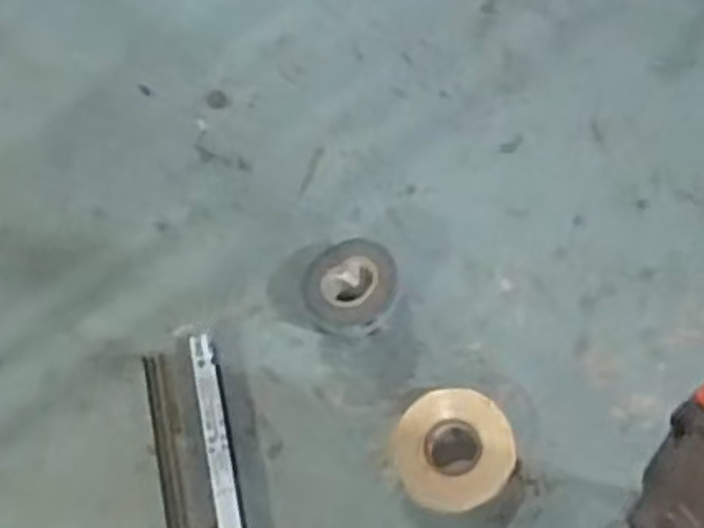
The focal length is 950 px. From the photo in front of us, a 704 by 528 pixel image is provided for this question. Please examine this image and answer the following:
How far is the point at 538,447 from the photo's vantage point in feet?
4.525

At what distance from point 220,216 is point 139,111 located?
0.887 feet

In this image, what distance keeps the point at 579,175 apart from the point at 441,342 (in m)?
0.355

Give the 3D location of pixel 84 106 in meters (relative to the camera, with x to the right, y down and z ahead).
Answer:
(-0.488, -0.287, 1.781)

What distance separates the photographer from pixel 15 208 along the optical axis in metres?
1.715

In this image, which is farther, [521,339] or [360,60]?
[360,60]

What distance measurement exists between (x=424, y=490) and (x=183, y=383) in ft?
1.387

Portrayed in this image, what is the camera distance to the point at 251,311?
62.15 inches

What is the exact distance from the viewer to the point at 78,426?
1574 mm

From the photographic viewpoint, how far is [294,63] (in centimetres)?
173.6

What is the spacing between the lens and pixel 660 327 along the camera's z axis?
1414 millimetres

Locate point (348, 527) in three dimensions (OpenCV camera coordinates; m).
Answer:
(-0.004, 0.396, 1.412)

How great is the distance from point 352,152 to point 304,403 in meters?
0.439

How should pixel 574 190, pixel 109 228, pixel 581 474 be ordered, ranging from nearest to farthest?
pixel 581 474 < pixel 574 190 < pixel 109 228

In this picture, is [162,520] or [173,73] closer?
[162,520]

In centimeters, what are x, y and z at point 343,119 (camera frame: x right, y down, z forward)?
(-1.3, -25.0, 167.3)

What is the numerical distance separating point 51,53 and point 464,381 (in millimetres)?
997

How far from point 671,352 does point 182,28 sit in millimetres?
1061

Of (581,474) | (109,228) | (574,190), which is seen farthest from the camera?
(109,228)

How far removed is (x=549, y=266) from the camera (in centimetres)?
150.1

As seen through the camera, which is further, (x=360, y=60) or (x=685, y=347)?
(x=360, y=60)

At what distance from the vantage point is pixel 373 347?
1519 mm

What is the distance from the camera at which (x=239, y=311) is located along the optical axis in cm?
158.0
